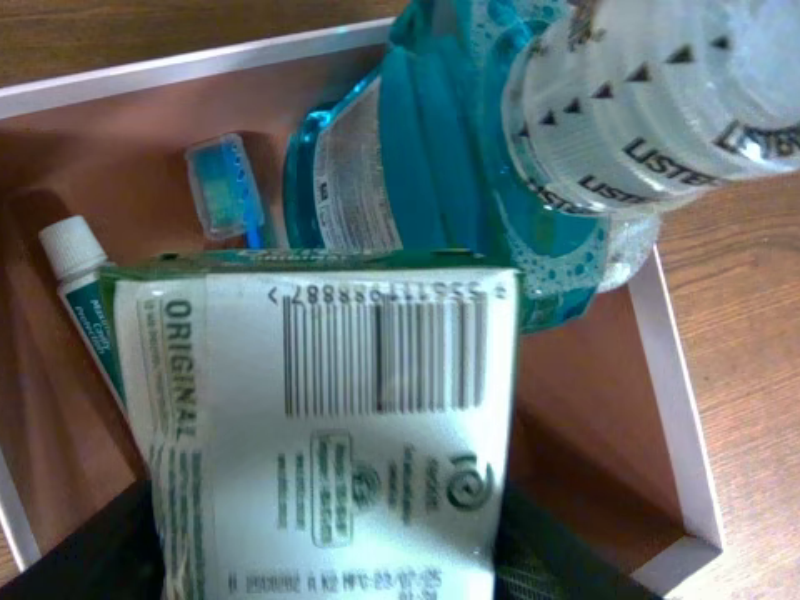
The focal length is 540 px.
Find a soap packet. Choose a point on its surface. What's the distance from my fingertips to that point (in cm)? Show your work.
Where the fingertips would meet: at (318, 493), depth: about 9.5 cm
Soap packet: at (317, 364), depth: about 6.6 cm
Forward = object depth - fingertip depth = 6.6 - 9.5 = -2.9 cm
Right of the fingertips: about 0.0 cm
Down from the fingertips: about -2.6 cm
Total distance = sqrt(forward^2 + right^2 + down^2) = sqrt((-2.9)^2 + 0.0^2 + (-2.6)^2) = 3.9 cm
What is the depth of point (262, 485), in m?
0.070
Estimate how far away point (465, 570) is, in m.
0.074
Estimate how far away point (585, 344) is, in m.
0.204
